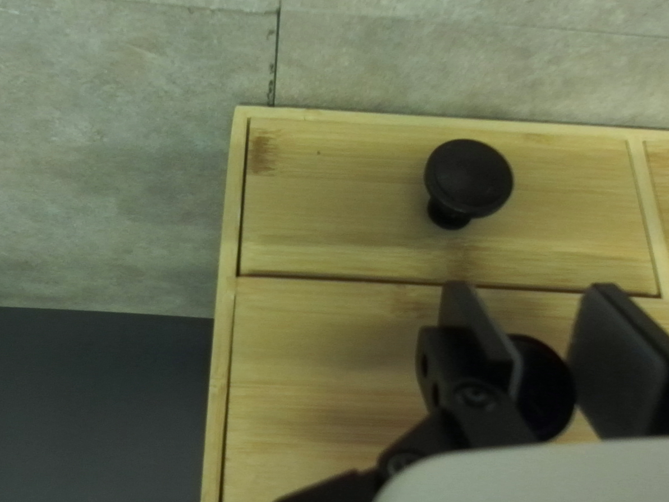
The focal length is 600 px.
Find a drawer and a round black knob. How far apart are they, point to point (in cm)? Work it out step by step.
Drawer: pixel (336, 223), depth ≈ 21.8 cm
Round black knob: pixel (467, 168), depth ≈ 21.0 cm
Offset across the image ≈ 4.9 cm
Depth offset = 21.8 - 21.0 = 0.8 cm
Total distance = √(offset across the image² + depth offset²) = √(4.9² + 0.8²) = 5.0 cm
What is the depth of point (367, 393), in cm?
18.5
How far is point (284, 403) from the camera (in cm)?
18.1
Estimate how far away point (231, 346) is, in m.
0.19
